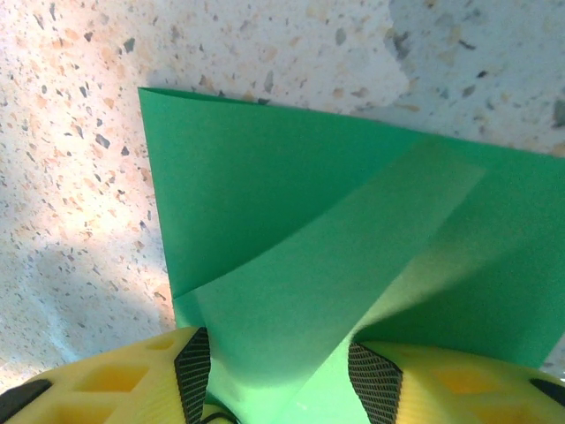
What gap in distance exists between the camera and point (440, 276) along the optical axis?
68 mm

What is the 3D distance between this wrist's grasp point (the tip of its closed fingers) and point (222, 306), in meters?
0.021

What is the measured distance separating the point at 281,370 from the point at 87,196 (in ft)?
0.257

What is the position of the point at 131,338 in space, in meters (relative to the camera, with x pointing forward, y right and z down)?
(0.137, -0.061, 0.049)

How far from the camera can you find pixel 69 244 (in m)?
0.123

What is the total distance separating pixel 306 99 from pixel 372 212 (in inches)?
0.98

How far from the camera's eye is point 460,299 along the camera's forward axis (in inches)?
2.69

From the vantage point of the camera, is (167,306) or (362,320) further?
(167,306)

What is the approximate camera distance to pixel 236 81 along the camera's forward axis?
0.224 feet

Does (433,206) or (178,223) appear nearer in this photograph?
(433,206)

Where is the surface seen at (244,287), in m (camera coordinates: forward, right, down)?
(0.091, -0.010, 0.019)

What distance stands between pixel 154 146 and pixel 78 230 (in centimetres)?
5.6

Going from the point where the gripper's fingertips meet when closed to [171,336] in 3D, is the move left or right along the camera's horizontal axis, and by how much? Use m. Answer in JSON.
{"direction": "left", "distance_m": 0.028}

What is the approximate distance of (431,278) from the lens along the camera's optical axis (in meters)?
0.069

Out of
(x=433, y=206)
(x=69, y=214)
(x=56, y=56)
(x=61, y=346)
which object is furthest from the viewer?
(x=61, y=346)

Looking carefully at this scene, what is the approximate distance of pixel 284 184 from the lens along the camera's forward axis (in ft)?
0.237

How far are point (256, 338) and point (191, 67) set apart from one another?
2.82 inches

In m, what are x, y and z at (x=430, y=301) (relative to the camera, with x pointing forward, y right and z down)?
(0.071, 0.030, 0.018)

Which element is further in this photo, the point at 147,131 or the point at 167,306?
the point at 167,306

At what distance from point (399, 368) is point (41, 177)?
0.385 feet

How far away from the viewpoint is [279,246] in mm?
80

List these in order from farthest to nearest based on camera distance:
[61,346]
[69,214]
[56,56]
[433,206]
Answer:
1. [61,346]
2. [69,214]
3. [56,56]
4. [433,206]

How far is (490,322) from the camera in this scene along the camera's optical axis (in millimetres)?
68

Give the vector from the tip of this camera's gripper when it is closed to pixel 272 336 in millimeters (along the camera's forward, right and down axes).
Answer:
(2, -5, -1)

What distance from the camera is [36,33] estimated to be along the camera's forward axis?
0.273ft

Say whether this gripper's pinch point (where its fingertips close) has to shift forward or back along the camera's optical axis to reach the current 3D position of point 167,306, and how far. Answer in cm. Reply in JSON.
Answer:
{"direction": "forward", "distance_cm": 2.3}

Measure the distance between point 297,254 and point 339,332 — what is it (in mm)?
24
